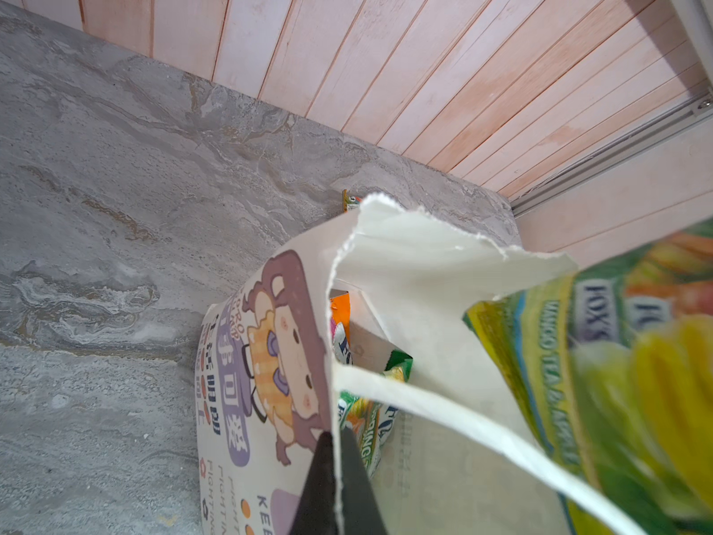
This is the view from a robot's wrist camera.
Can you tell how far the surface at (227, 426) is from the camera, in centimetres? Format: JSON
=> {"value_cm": 14.8}
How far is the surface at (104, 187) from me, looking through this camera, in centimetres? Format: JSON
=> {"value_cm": 28.7}
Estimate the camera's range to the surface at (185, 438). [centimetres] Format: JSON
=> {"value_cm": 26.0}
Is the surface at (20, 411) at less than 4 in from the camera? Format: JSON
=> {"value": false}
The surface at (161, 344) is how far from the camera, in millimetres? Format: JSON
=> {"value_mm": 272}
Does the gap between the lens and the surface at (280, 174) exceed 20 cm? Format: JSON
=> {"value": true}
